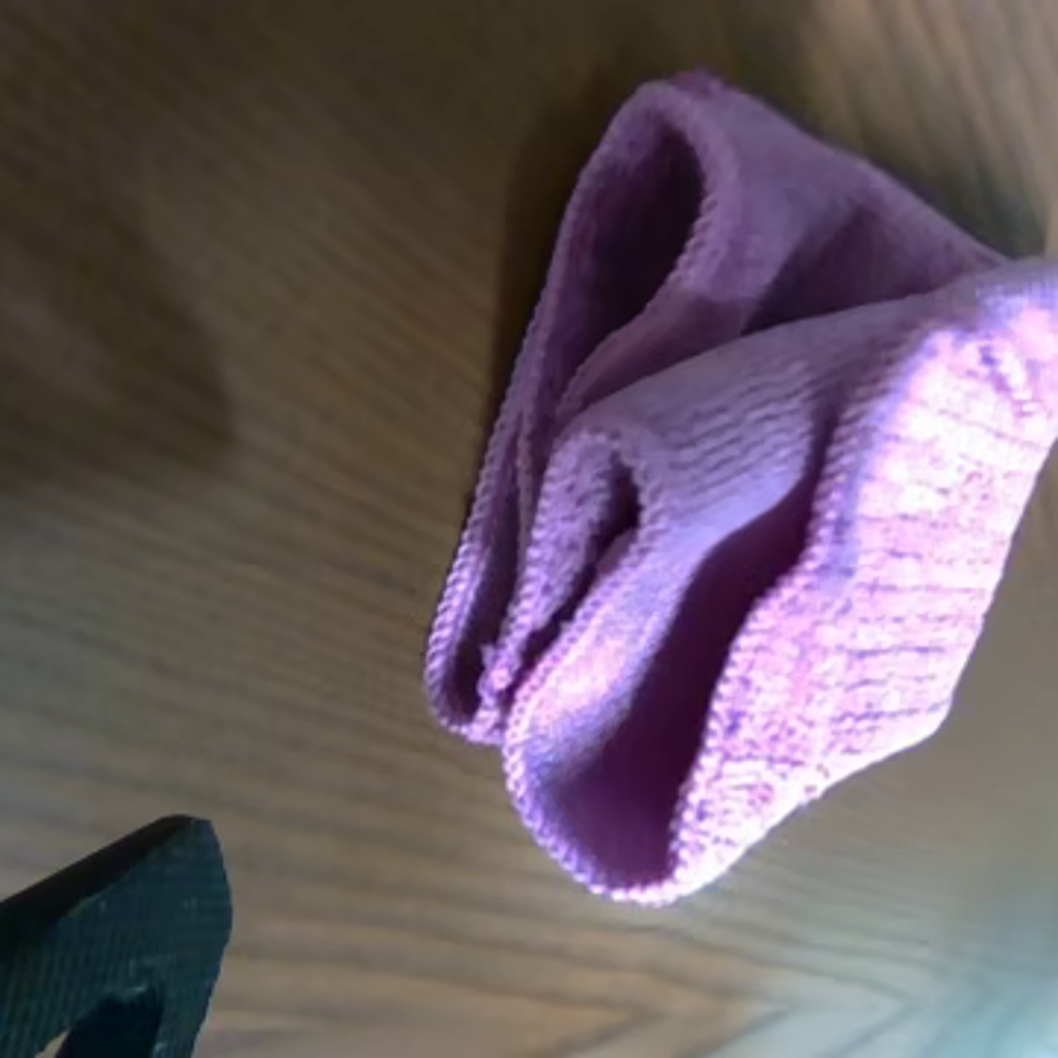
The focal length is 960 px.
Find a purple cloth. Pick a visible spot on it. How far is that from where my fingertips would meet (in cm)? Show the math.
Where the fingertips would meet: at (643, 868), depth ≈ 9.5 cm
Purple cloth: at (786, 398), depth ≈ 13.0 cm
Forward = object depth - fingertip depth = 13.0 - 9.5 = 3.5 cm
Right of the fingertips ≈ 1.9 cm
Down from the fingertips ≈ -5.2 cm
Distance = √(forward² + right² + down²) = √(3.5² + 1.9² + (-5.2)²) = 6.5 cm
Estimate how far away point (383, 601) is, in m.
0.157
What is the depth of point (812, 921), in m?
0.311
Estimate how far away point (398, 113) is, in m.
0.129
